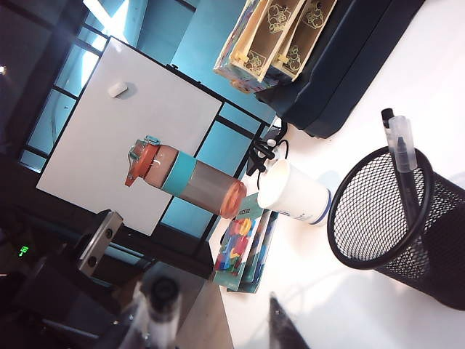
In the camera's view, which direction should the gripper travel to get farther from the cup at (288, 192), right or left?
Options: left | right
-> left
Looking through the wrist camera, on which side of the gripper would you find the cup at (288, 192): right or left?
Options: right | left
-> right
